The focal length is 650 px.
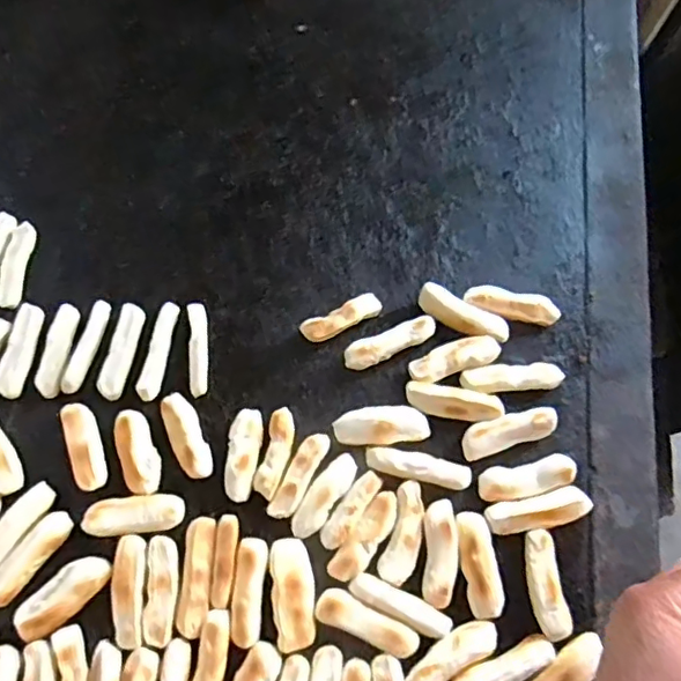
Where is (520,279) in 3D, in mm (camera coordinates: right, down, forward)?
(142, -48, 513)

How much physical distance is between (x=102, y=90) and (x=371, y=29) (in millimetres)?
240

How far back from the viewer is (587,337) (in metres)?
0.50

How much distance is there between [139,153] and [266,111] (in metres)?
0.11

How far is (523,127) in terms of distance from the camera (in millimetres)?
549

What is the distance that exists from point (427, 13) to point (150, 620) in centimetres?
53.7

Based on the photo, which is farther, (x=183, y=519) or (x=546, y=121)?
(x=546, y=121)

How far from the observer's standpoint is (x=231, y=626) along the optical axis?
1.419 feet

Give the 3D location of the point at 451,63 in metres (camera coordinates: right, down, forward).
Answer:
(0.096, -0.239, 0.560)

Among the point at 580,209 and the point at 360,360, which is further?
the point at 580,209

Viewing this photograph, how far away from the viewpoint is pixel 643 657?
11.85 inches

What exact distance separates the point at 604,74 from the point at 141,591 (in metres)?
0.55

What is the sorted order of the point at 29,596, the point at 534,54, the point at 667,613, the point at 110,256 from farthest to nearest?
the point at 534,54 > the point at 110,256 > the point at 29,596 > the point at 667,613

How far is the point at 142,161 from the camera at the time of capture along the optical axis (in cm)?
53.5

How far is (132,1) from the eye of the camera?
1.930ft

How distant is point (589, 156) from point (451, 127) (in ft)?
0.39

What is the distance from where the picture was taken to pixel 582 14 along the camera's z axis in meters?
0.58

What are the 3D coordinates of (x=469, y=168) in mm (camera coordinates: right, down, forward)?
(107, -142, 535)

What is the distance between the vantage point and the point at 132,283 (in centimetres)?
50.2

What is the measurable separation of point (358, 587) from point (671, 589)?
19.3cm

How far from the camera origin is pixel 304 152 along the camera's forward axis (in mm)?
541

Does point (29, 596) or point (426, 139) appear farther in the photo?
point (426, 139)

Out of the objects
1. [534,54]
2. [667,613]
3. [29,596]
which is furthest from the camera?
[534,54]
